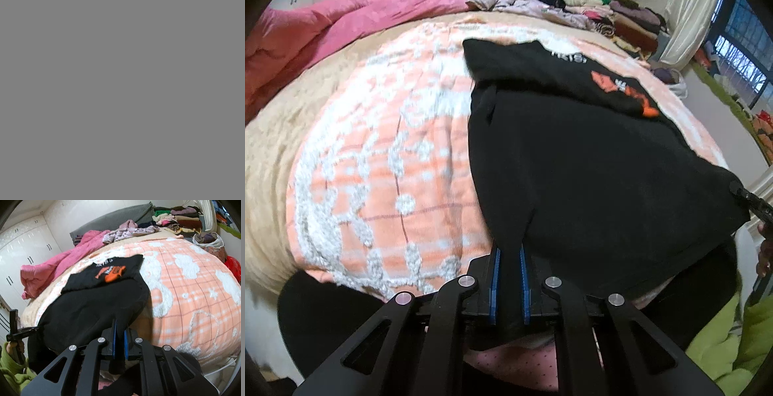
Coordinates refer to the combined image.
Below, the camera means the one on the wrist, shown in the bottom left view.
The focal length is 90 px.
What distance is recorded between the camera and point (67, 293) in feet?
1.18

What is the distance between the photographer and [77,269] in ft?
2.03

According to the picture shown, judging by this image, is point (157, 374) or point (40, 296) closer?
point (157, 374)

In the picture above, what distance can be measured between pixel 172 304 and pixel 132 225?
1767 mm

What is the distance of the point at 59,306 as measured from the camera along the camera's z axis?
296 mm

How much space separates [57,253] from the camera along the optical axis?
2.14 metres

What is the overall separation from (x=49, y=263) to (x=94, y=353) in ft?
3.77

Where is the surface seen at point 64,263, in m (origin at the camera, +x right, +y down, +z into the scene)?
(-0.657, -0.429, 0.907)

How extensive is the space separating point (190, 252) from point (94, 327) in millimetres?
479

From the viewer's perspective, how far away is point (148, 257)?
354mm

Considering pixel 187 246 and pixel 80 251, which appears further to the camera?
pixel 80 251

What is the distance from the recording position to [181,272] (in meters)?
0.23

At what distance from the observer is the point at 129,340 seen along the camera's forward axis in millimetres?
78

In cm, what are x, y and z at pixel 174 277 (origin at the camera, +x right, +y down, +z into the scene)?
(15.3, -6.1, 22.1)

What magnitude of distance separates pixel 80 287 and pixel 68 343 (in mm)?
227

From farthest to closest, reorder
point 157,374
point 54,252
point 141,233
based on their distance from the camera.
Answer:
point 54,252
point 141,233
point 157,374

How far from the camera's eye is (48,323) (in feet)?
0.76

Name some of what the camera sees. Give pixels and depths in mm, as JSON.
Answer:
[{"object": "pink quilt", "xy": [50, 270], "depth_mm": 790}]
